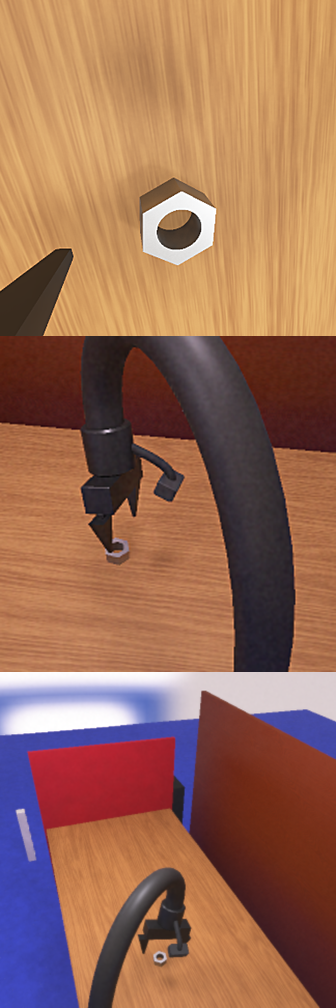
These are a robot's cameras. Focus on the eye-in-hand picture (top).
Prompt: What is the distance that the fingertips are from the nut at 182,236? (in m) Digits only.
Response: 0.060

